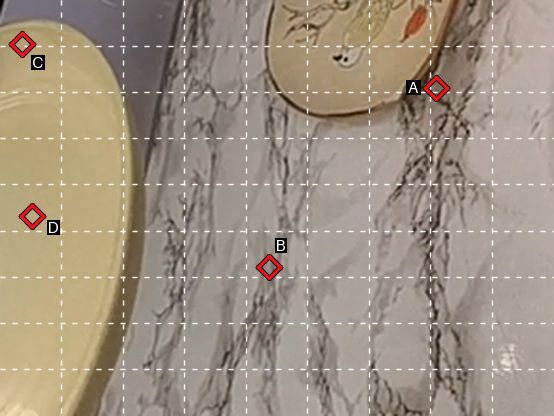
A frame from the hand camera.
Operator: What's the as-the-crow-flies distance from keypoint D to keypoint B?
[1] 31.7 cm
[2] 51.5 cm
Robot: [1] 31.7 cm
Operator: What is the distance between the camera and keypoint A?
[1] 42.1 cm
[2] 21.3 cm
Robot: [1] 42.1 cm
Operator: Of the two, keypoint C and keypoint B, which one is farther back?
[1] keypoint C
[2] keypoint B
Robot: [2] keypoint B
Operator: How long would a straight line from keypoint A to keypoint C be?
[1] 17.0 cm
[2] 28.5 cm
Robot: [2] 28.5 cm
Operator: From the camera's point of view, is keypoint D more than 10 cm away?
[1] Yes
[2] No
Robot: [1] Yes
